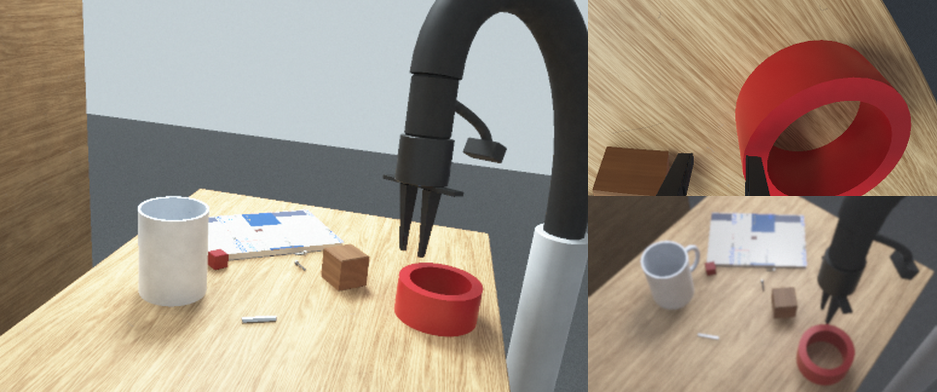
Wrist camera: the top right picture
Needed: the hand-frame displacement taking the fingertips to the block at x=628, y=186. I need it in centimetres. left: 6.0, down: 3.7, forward: 1.5
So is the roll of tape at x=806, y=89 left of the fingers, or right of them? right
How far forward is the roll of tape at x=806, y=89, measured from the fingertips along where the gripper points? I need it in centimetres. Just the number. 0.9
